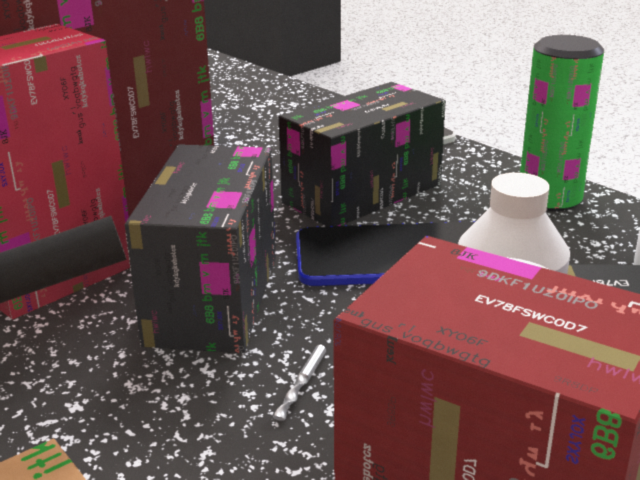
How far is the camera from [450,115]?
3124 millimetres

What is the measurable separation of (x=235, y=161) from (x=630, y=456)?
38.9 cm

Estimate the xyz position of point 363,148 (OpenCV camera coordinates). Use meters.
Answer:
(0.034, -0.071, 0.688)

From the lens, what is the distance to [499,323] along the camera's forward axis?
29.2 cm

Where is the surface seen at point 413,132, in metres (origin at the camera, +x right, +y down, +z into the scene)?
(0.076, -0.088, 0.720)

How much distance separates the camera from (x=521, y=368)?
10.65 inches

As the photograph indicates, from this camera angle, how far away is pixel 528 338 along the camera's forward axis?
0.933ft

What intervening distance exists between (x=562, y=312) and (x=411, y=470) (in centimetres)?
7.5

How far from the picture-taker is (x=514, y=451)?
0.909 ft

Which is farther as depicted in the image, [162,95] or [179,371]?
[162,95]

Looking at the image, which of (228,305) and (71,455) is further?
(228,305)

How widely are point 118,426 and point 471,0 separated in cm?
439.8

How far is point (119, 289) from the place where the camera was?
0.624 metres

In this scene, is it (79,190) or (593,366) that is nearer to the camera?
(593,366)

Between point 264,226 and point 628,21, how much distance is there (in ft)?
13.194

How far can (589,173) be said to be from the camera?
8.790 ft

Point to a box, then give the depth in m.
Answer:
(203, 248), 0.521 m

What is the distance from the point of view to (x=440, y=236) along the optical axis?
67.0cm
